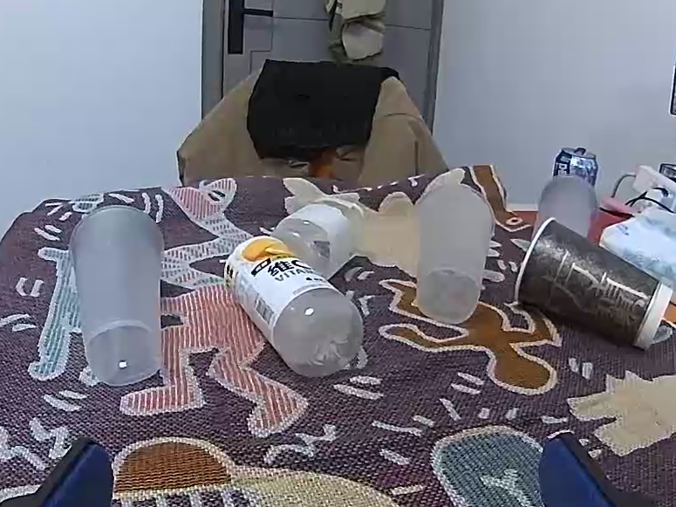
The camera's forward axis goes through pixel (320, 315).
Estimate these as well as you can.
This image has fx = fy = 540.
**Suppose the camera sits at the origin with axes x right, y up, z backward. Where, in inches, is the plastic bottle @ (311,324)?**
-0.3, -0.9, -14.5

